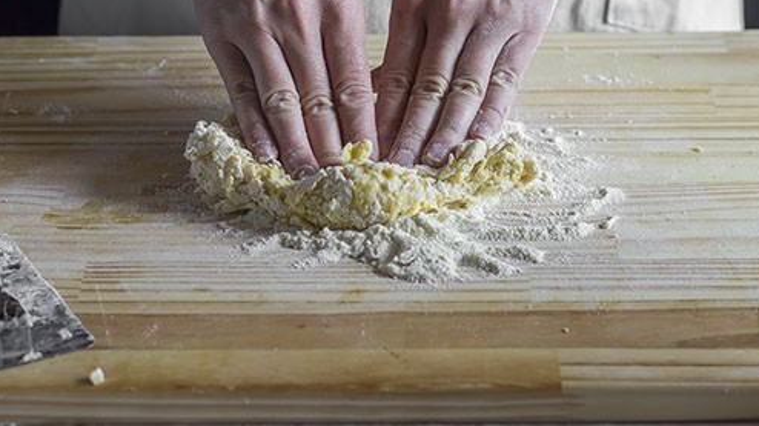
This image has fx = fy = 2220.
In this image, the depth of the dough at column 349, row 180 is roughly 145.1 cm.
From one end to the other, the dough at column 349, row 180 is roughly 22.5 cm.
